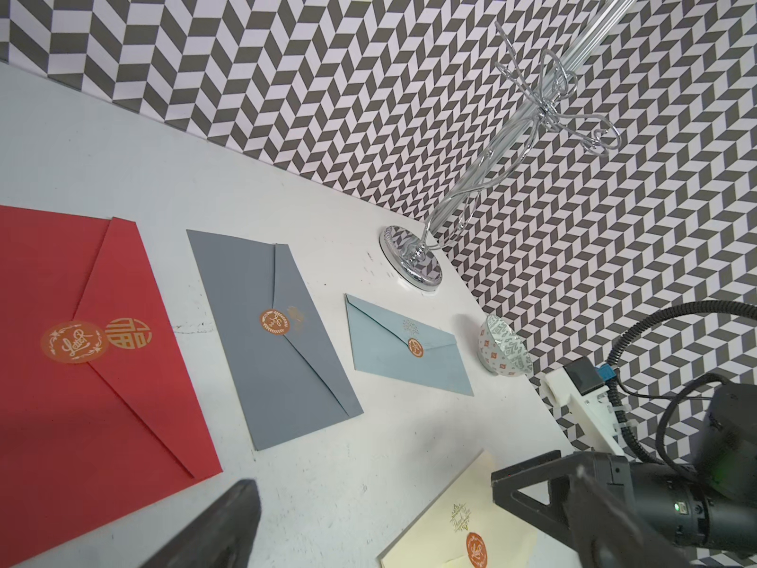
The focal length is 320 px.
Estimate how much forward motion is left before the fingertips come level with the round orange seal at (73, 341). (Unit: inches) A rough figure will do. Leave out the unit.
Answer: 5
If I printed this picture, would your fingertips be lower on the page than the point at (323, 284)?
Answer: yes
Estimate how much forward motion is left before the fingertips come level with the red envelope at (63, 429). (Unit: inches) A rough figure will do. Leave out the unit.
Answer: 3
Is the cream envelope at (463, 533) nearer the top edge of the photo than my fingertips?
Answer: no
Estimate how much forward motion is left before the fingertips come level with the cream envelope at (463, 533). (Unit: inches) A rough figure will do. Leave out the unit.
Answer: 5
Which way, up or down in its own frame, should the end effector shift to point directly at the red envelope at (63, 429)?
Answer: down
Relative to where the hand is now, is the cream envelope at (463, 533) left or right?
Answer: right
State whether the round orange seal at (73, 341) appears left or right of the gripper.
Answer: left
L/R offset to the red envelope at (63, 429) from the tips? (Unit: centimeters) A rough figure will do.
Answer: left by 19
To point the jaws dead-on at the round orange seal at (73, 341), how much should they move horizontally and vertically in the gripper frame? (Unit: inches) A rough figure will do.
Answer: left by 8; down by 1
